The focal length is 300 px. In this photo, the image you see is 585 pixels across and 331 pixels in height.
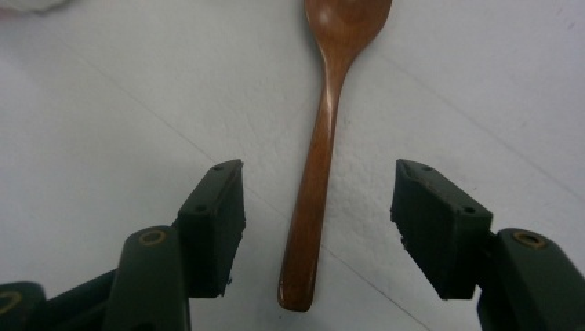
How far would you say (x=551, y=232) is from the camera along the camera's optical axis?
0.142 metres

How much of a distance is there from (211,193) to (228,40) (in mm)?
100

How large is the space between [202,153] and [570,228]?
18.0cm

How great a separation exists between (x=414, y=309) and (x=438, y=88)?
0.106 m

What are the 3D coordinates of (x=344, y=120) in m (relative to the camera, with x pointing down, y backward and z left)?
(-0.021, -0.145, -0.025)

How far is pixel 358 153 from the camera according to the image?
14.4 cm

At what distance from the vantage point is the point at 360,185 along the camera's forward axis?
5.63 inches

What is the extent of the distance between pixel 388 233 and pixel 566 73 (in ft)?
0.391

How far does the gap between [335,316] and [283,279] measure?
0.031 metres

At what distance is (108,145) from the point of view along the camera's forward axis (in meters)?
0.144

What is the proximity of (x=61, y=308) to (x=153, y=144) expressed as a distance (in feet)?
0.320

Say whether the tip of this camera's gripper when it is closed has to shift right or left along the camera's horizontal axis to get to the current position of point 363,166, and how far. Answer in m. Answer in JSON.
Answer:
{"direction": "right", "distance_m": 0.025}

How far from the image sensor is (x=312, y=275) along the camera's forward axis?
0.136 m

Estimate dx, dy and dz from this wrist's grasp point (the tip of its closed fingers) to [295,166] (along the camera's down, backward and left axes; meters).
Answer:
(-0.006, -0.032, 0.007)

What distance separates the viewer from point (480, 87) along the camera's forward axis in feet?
0.482

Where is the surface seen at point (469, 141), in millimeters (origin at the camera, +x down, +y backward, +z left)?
(-11, -145, -86)

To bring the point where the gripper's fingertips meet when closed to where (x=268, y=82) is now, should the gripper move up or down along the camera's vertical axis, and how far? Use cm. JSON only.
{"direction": "up", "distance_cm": 4.7}

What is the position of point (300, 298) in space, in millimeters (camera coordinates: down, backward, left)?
(60, -135, -4)

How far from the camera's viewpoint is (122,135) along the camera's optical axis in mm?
145

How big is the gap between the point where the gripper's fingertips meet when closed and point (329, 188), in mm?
32

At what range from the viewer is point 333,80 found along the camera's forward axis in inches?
5.44

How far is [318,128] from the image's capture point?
13.8 cm
